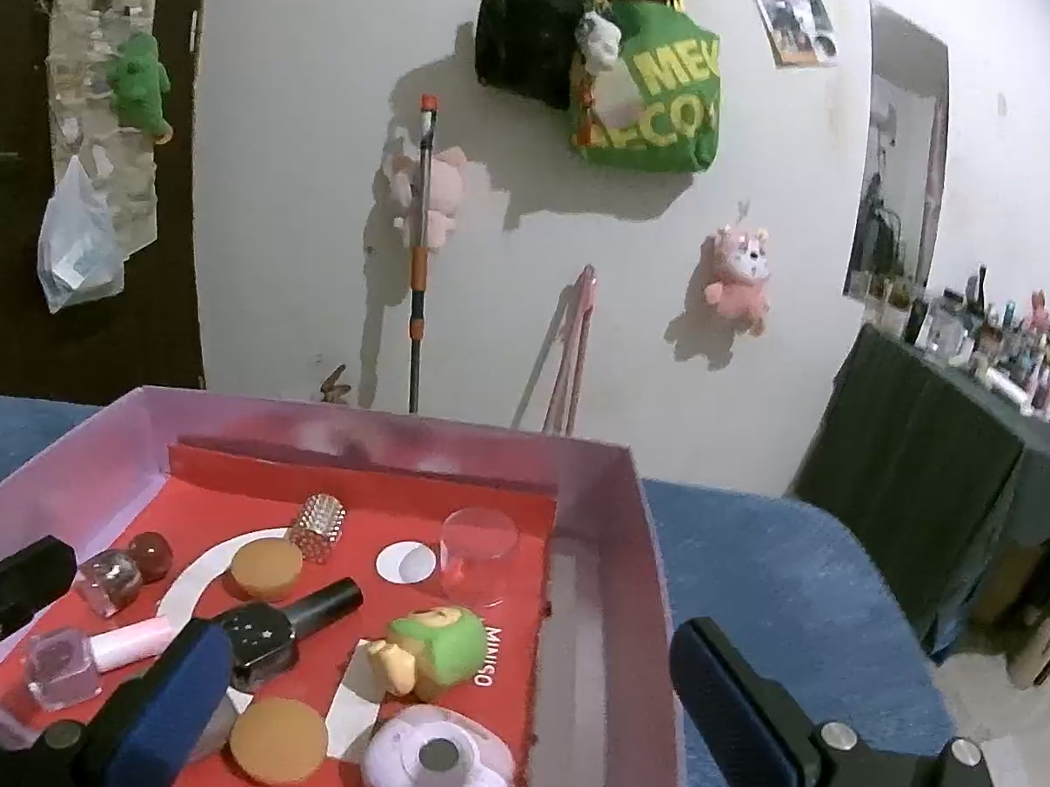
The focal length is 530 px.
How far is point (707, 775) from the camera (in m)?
0.179
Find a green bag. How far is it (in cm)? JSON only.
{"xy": [647, 115], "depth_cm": 83.1}
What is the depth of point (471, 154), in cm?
107.7
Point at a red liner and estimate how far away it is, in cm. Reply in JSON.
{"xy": [217, 496], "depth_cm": 32.4}
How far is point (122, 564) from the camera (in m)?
0.234
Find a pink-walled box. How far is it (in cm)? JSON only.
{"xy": [604, 766], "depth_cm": 18.6}
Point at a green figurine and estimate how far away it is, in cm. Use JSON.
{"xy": [435, 649], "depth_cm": 19.4}
